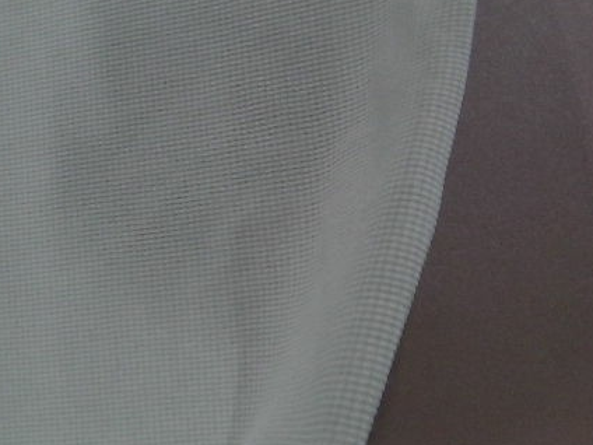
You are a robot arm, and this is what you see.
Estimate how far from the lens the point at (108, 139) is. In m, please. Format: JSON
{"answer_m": 0.232}
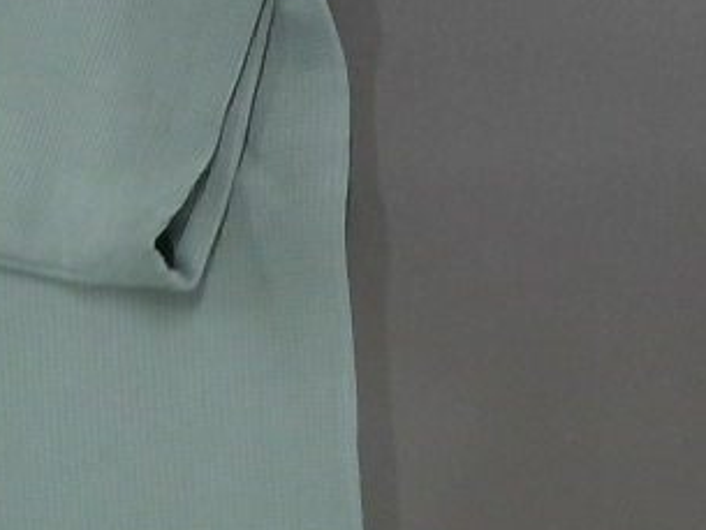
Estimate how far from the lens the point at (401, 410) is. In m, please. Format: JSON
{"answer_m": 0.301}
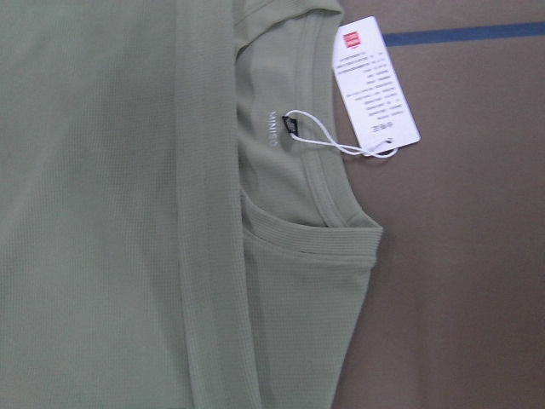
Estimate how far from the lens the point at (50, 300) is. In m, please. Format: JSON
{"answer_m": 0.277}
